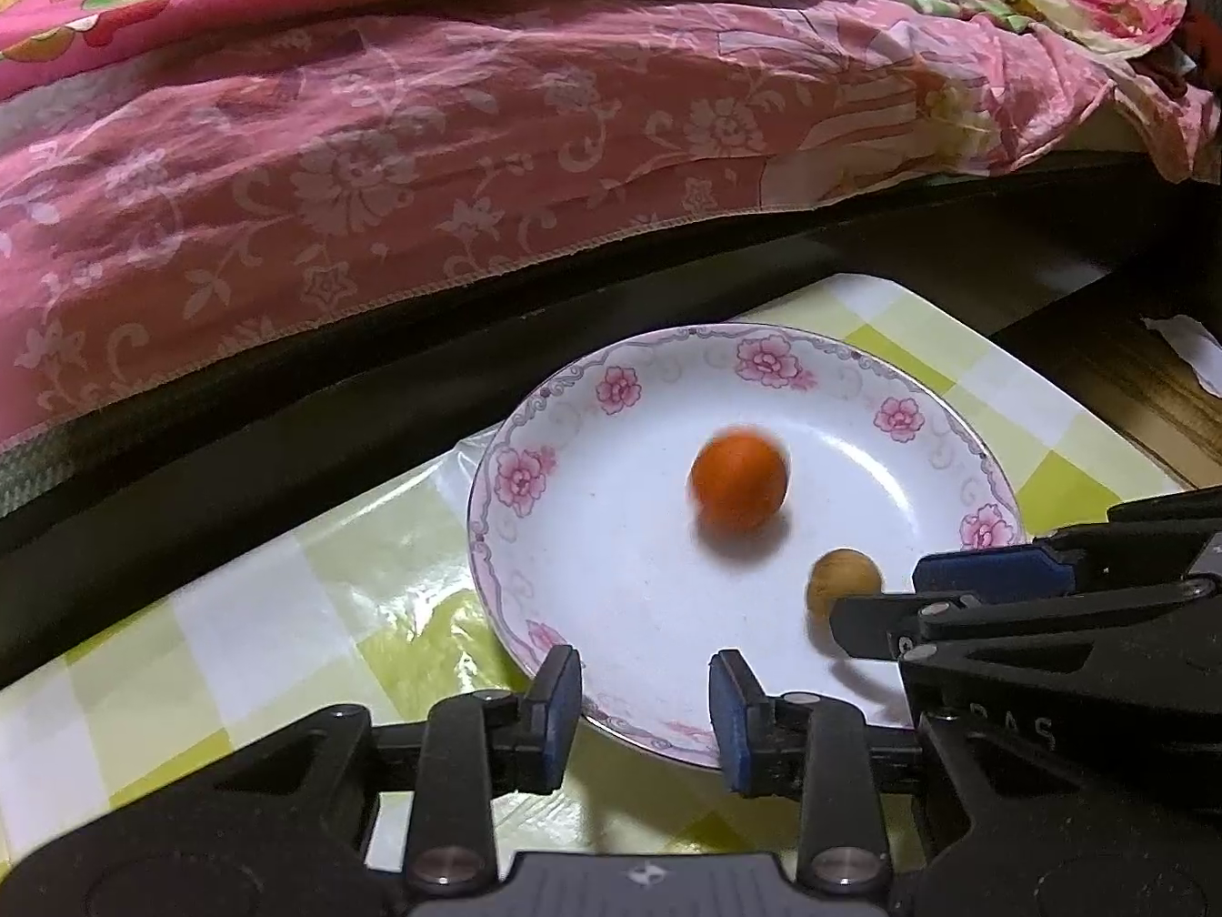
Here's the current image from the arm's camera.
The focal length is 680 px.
Prompt: Locate an orange fruit and estimate the distance from the camera (meters). Don't guess: give can't see it if it isn't shown.
Response: [738, 482], 0.223 metres

Prompt: Give the pixel coordinates of the small brown fruit. Don't guess: give can't see it if it isn't shown.
Response: [843, 580]

